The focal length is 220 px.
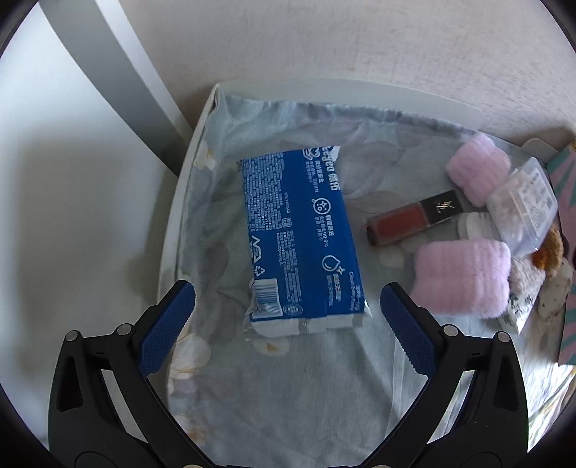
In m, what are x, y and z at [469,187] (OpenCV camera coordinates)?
(0.154, -0.035, 0.138)

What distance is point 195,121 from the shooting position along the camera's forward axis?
20.6 cm

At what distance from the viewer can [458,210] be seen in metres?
0.140

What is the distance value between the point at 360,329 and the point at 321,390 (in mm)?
50

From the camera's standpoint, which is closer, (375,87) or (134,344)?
(134,344)

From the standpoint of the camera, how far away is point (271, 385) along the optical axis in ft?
0.392

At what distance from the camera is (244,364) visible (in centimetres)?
12.6

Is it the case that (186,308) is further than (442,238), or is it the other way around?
(442,238)

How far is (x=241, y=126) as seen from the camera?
0.185m

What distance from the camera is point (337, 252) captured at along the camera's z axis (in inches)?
5.19

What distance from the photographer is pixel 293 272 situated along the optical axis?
0.432 ft

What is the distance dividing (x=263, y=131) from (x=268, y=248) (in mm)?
111

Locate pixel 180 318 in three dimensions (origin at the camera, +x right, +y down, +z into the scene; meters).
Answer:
(-0.050, 0.042, 0.088)

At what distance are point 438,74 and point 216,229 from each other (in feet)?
0.738

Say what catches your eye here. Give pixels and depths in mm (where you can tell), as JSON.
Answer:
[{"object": "blue wipes pack", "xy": [298, 237]}, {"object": "floral cloth", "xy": [288, 396], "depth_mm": 116}]

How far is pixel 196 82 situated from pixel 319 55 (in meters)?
0.113

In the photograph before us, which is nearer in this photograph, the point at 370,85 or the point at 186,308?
the point at 186,308

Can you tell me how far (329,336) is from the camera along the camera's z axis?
12.8 cm
